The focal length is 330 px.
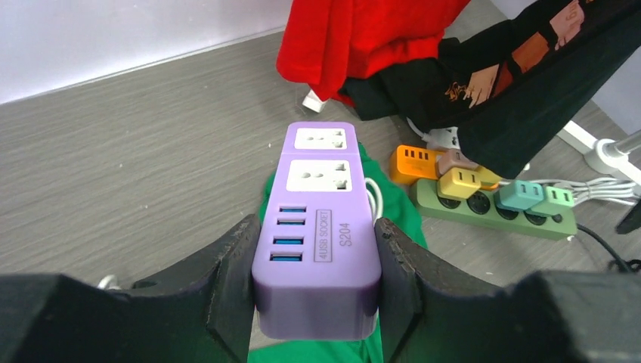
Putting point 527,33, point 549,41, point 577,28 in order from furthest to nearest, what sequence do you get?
1. point 527,33
2. point 549,41
3. point 577,28

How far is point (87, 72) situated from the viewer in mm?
487

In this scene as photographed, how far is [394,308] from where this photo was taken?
0.101 metres

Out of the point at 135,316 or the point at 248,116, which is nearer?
the point at 135,316

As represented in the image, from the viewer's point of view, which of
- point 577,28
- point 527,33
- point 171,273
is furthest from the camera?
point 527,33

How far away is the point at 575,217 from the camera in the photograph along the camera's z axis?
518 millimetres

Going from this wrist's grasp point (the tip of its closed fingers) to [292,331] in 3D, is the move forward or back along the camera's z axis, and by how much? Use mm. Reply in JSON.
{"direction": "back", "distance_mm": 33}

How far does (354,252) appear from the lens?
12.0 cm

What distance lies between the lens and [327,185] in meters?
0.154

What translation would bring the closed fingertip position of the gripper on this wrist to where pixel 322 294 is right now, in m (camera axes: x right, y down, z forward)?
(0.003, 0.019, -0.041)

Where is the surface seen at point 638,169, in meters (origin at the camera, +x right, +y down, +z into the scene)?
(0.573, -0.027, 0.583)

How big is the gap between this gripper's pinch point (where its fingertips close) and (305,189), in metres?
0.016

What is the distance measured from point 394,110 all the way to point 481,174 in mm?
172

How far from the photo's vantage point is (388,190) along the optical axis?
1.469 feet

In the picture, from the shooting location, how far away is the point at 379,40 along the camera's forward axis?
17.48 inches

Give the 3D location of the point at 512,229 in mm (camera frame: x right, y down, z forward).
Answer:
(284, 67, 478)

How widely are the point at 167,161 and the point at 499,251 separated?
48.9cm

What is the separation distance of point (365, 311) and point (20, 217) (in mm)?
466

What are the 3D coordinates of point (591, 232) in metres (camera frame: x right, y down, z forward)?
(0.408, 0.073, 0.485)

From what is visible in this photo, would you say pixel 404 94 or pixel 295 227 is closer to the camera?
pixel 295 227

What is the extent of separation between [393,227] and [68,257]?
41.5cm

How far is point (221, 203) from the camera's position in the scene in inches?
17.13

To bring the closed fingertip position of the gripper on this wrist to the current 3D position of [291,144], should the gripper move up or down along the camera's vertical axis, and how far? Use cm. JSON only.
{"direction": "up", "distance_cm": 4.1}

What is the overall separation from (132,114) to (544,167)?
66.7cm

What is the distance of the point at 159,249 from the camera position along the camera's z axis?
397 millimetres

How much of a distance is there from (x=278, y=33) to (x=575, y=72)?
0.474m

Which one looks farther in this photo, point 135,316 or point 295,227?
point 295,227
